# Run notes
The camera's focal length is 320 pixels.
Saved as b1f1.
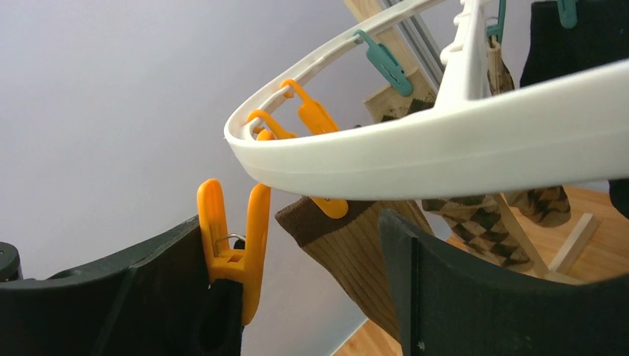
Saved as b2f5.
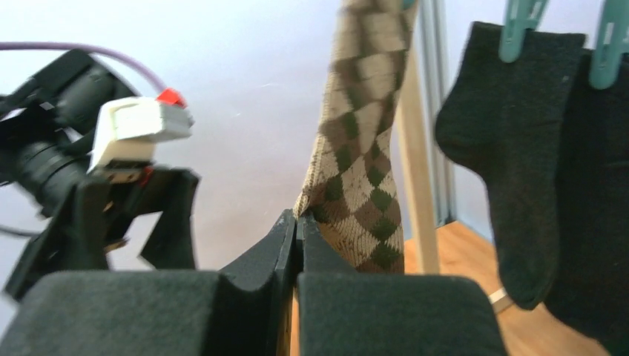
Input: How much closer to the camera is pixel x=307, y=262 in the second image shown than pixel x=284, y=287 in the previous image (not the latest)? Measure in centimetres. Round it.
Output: 56 cm
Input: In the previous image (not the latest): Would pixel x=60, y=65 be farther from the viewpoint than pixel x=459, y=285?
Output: yes
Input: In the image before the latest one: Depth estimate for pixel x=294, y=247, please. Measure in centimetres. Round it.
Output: 64 cm
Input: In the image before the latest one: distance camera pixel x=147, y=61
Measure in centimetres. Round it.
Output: 51 cm
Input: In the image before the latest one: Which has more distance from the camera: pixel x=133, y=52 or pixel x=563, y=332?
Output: pixel x=133, y=52
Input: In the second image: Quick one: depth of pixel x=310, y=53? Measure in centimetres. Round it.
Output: 52 cm
